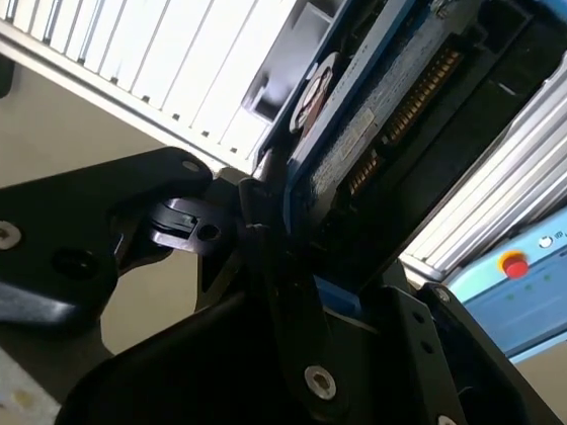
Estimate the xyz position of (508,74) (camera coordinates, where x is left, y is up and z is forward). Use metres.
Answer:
(-0.049, 0.030, 0.085)

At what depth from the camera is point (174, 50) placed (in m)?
0.454

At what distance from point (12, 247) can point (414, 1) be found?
0.369 ft

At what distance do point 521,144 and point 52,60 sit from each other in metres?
0.571

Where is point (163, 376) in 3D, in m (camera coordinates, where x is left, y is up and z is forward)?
(0.019, -0.026, 0.064)

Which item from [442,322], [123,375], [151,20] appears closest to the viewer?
[123,375]

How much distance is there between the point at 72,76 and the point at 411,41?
19.07 inches

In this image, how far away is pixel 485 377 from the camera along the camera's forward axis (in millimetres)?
97

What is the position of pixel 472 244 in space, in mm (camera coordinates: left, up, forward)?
(-269, -45, 563)

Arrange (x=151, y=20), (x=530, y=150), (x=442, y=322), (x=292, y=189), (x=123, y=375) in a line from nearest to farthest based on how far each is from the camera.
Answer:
(x=123, y=375) → (x=442, y=322) → (x=292, y=189) → (x=151, y=20) → (x=530, y=150)

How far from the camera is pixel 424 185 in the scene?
0.325 ft

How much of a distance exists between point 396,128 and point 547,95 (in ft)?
1.508

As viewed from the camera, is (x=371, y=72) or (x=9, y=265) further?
(x=371, y=72)

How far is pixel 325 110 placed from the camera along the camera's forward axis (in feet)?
0.458

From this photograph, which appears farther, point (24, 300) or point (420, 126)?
point (420, 126)

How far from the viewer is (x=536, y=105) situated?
1.496ft

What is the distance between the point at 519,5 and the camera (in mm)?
81

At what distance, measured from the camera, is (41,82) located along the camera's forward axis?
1312 mm

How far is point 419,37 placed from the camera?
10.2 cm

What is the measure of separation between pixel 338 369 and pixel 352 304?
0.038m

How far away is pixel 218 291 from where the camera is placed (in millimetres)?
104

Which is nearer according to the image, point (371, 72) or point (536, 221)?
point (371, 72)

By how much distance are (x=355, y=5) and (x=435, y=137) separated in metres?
0.101
